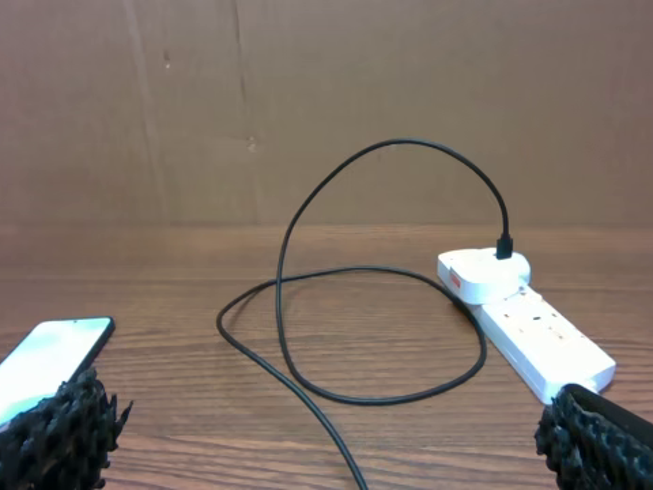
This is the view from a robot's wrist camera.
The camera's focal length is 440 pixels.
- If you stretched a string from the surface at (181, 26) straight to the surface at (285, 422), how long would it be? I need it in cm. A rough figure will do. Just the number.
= 49
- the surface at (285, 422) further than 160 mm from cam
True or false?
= True.
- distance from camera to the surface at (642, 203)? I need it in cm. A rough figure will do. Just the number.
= 57
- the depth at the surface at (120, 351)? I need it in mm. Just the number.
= 404
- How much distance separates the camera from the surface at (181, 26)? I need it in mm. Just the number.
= 555
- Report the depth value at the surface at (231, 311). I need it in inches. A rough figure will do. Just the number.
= 18
